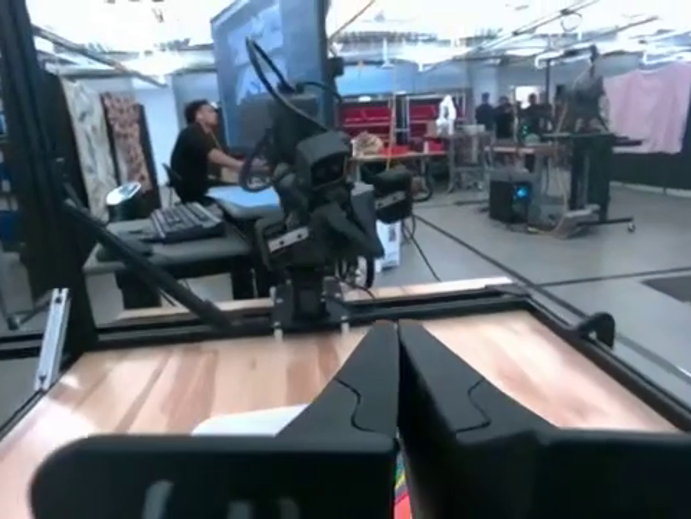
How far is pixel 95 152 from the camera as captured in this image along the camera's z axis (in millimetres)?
3765

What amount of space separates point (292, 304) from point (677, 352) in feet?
8.129

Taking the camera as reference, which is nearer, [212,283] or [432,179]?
[212,283]

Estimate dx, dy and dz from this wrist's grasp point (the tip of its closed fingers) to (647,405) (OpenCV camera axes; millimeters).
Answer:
(325, 143, 403)

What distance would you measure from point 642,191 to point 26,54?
6.408 meters

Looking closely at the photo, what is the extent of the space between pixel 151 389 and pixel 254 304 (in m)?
0.288

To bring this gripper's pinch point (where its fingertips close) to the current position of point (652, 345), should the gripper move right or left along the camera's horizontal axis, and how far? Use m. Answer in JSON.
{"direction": "right", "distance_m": 1.649}

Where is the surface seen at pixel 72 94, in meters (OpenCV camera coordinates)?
(-2.108, -1.272, 3.588)

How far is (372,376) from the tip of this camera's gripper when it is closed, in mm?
34

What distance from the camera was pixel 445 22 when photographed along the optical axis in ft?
16.320

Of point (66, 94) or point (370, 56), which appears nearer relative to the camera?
point (66, 94)

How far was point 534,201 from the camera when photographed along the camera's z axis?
16.356 feet

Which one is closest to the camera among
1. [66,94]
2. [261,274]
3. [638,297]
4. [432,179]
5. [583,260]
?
[261,274]

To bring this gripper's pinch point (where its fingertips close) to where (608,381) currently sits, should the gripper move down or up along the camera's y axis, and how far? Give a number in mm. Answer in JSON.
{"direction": "down", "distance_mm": 130}

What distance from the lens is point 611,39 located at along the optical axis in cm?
487.1

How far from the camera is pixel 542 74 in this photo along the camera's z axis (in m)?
5.084

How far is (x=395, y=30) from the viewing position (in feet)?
16.335

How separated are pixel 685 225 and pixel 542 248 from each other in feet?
5.772

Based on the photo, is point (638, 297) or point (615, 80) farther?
point (615, 80)

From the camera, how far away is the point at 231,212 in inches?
44.65

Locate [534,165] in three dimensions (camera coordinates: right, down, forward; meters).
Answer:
(2.034, -1.013, 4.999)

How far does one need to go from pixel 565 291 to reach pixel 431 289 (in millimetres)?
2761

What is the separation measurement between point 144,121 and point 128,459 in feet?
17.393

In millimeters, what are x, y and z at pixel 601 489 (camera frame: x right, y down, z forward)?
(19, 17, 34)

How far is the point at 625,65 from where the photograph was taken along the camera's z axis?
16.399ft

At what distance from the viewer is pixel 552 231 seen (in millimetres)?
4783

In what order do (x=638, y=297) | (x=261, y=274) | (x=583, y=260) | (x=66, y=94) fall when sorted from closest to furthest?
(x=261, y=274), (x=638, y=297), (x=66, y=94), (x=583, y=260)
